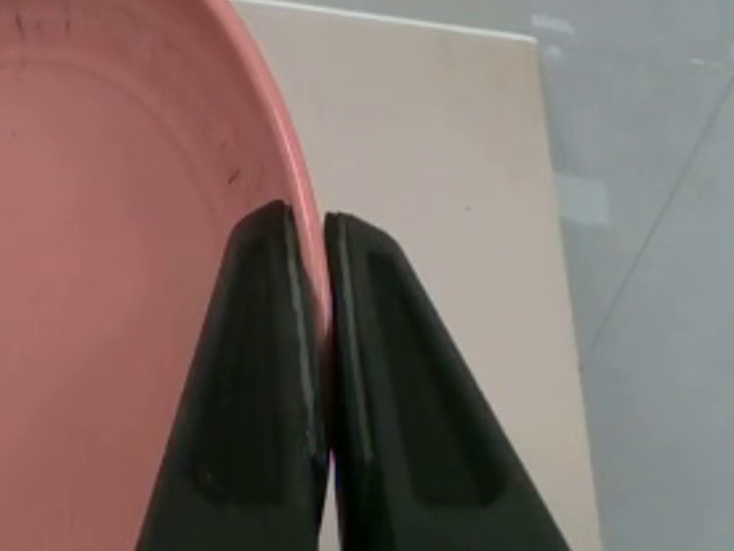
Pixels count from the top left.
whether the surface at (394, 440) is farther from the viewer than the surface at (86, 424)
no

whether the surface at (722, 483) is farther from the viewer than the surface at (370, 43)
yes

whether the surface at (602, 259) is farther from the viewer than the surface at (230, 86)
yes

